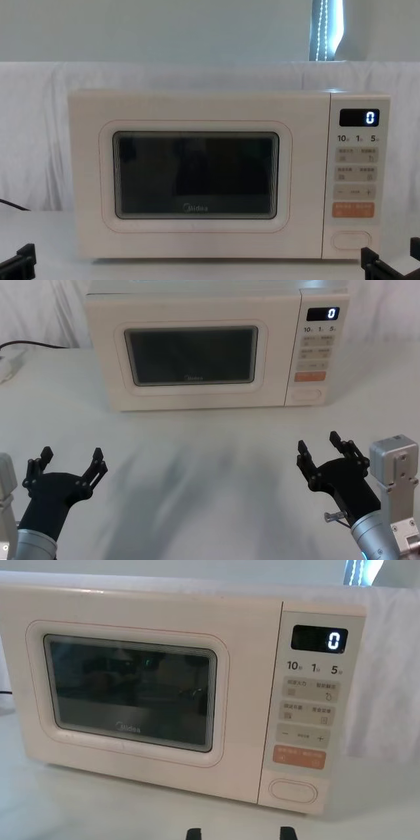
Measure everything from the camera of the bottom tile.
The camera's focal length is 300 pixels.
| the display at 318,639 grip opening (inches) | 0.9 |
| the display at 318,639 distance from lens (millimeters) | 296 |
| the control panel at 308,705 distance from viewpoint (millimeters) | 322 |
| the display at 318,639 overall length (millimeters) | 51 |
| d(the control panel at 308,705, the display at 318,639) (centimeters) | 6.8 |
